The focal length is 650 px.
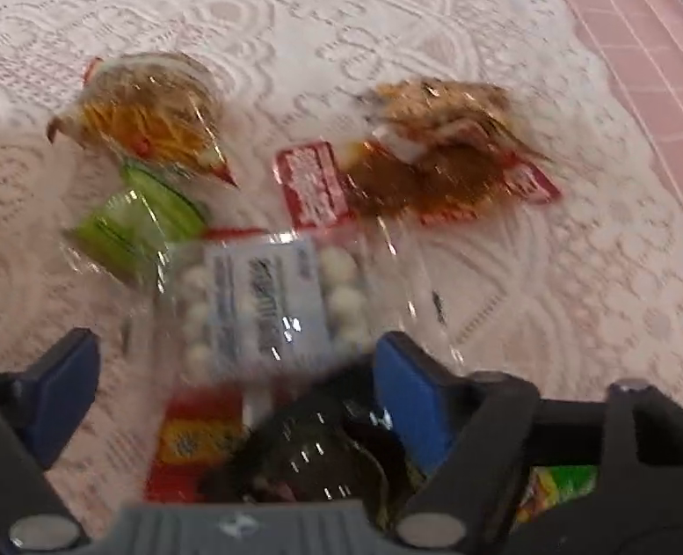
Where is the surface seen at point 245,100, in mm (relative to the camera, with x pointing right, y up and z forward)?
(-53, 99, 357)

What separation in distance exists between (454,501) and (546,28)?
0.427 m

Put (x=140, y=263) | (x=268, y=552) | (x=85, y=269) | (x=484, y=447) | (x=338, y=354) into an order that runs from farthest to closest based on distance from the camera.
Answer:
(x=85, y=269) → (x=140, y=263) → (x=338, y=354) → (x=484, y=447) → (x=268, y=552)

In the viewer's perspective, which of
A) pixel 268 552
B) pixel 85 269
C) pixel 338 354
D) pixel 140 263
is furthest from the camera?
pixel 85 269

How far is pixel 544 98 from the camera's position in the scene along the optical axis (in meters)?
0.377

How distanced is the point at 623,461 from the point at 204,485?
16.4 centimetres

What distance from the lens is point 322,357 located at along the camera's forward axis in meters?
0.220

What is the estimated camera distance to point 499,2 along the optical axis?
44.0cm

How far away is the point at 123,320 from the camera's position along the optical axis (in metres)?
0.272

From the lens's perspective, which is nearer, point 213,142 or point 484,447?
point 484,447

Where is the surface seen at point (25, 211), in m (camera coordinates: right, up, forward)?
(-0.158, 0.031, 0.303)

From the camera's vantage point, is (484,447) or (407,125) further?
(407,125)

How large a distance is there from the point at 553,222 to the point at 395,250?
107 millimetres

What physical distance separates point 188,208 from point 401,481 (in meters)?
0.140

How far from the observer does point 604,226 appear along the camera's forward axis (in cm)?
31.7

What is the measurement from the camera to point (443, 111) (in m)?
0.305

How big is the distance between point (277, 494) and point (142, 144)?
16.6 centimetres

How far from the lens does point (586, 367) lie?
0.272 meters

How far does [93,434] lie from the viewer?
0.786 feet

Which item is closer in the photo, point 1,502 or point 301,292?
point 1,502

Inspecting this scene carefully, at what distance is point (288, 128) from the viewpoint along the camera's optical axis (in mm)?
347

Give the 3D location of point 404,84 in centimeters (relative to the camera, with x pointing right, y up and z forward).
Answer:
(3.4, 9.8, 33.1)

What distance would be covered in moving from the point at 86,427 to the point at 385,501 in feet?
0.390
